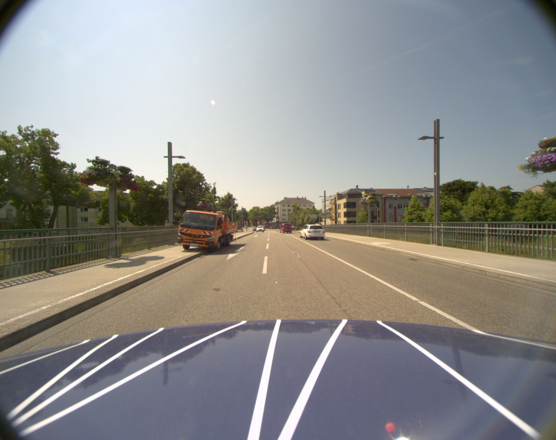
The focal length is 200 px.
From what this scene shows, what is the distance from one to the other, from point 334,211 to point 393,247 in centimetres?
5602

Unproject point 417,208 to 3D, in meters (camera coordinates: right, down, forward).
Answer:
(28.92, -2.86, 40.71)

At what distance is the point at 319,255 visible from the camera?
971 cm

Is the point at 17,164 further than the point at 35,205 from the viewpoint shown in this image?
No

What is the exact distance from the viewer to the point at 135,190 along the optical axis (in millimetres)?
8977

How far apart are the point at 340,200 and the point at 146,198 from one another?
50.6 m

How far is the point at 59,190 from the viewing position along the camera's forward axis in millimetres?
32310

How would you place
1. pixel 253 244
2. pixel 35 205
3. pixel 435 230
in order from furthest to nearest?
pixel 35 205 → pixel 253 244 → pixel 435 230

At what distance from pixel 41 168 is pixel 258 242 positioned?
1614 inches

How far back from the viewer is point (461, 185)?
147 feet

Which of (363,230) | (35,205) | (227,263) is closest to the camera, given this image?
(227,263)

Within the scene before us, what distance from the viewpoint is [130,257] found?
9305 millimetres

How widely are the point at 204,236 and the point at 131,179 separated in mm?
4231

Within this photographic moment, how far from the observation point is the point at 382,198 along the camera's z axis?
5645 cm

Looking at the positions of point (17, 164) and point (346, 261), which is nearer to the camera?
point (346, 261)

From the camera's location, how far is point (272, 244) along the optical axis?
50.0 ft

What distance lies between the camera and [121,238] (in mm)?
8827

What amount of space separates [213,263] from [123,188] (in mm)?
5268

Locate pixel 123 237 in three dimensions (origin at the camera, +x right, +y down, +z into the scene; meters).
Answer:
(-7.16, 0.70, 9.00)

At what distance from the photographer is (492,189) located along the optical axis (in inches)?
1576

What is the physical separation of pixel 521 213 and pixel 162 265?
52821 mm

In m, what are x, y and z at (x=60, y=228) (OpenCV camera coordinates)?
(-53.52, 1.51, 47.85)

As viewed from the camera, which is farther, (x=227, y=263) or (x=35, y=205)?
(x=35, y=205)
